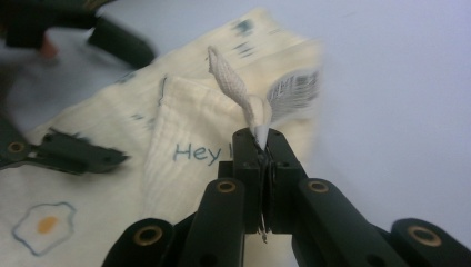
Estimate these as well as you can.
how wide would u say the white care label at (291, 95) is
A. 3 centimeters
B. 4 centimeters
A
